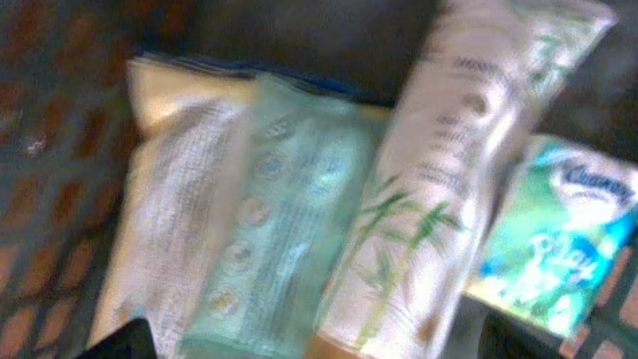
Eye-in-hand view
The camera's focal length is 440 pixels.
### I'm trying to aim at the white tube at 453,172 — tell me the sideways and up/down shift.
right 51 millimetres / up 3 millimetres

### Looking at this photo, what's the depth of the pale green wipes pack at 278,223?
approximately 196 millimetres

### You're trying to reach the pale green wipes pack at 278,223. Move left or right?
left

### How far is it, along the gripper's heading, from the fingertips to the white tube at 453,172?
approximately 81 millimetres

